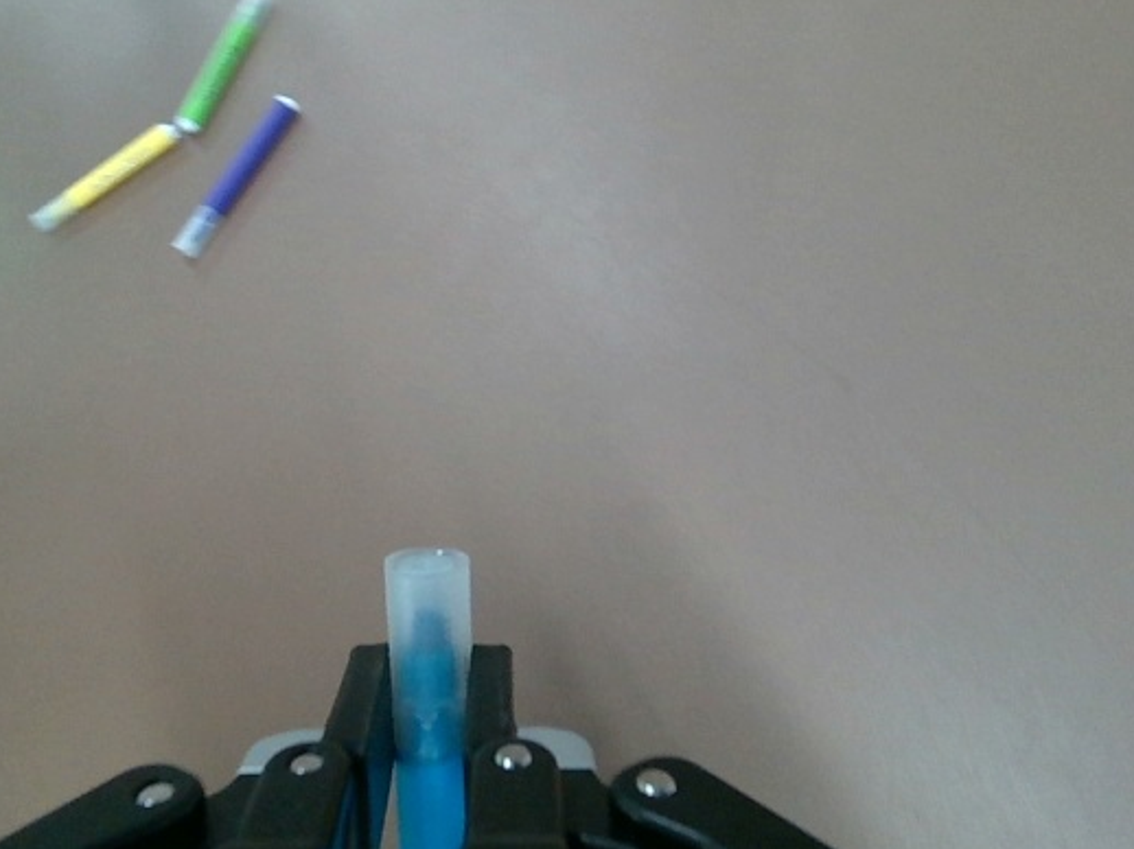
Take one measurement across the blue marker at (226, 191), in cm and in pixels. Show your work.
Real size ≈ 13.1 cm
Opposite edges: (184, 252), (291, 100)
Apparent size = sqrt((291 - 184)^2 + (252 - 100)^2) = 186 px
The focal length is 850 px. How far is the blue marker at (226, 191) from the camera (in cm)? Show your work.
Distance from the camera = focal length * real size / apparent size = 850 * 13.1 / 186 = 59.9 cm
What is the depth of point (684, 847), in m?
0.097
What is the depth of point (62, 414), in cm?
56.8
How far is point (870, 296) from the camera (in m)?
0.394
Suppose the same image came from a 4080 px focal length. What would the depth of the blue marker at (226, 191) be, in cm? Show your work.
Distance from the camera = focal length * real size / apparent size = 4080 * 13.1 / 186 = 287.4 cm
